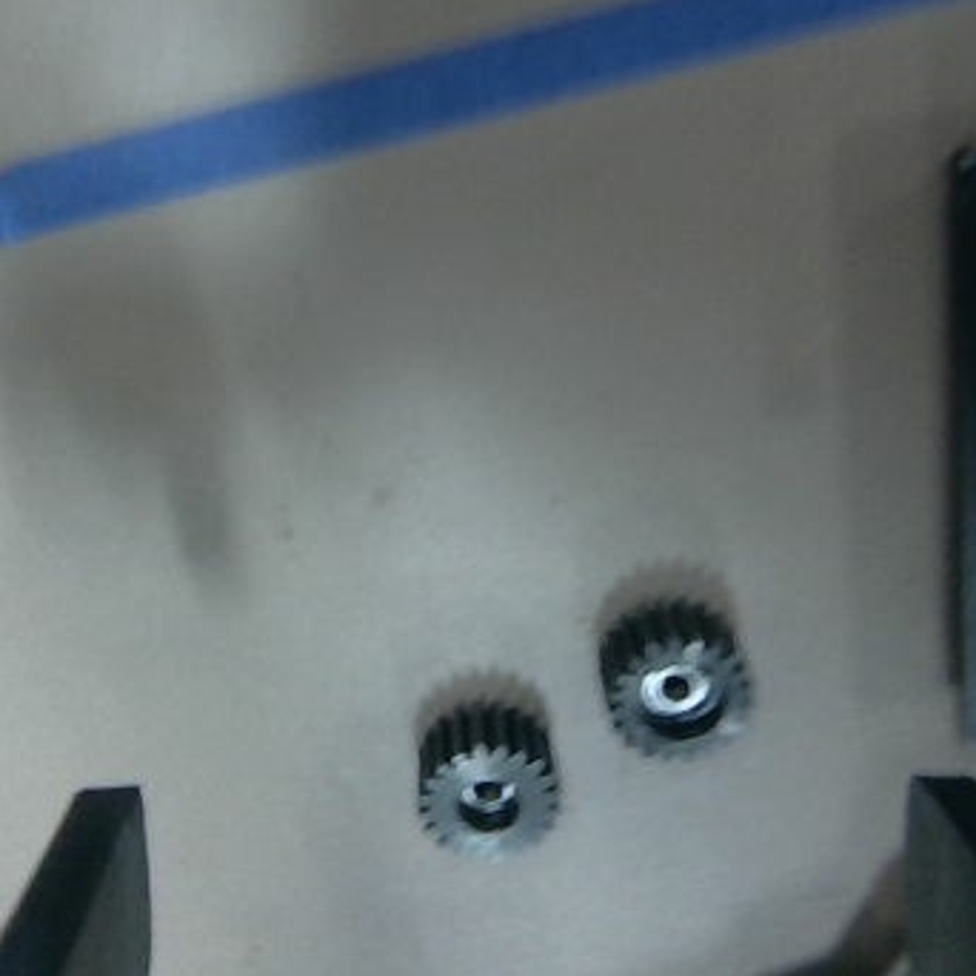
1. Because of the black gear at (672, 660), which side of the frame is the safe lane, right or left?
Left.
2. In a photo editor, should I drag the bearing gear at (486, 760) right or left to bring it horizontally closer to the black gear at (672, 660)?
Right.
